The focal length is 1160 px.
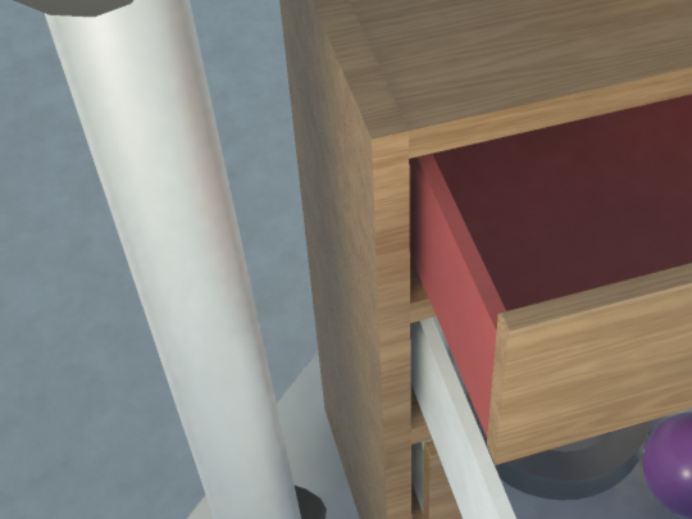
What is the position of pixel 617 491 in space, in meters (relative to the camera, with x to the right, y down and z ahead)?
(0.164, 0.140, 0.693)

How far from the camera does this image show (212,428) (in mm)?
615

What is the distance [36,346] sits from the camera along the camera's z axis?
223.1 centimetres

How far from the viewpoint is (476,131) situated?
21.49 inches

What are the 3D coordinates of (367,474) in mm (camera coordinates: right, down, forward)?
(16, 161, 867)

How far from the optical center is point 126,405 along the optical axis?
213.5cm

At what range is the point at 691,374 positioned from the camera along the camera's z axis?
0.552 metres

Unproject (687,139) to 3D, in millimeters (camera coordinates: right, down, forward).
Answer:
(210, -74, 701)

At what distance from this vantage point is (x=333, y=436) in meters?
1.050

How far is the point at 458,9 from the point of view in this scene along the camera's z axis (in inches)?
23.22

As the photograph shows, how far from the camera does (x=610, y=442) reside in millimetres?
688

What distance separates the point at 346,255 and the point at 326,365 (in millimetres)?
286

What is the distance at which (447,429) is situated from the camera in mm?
671
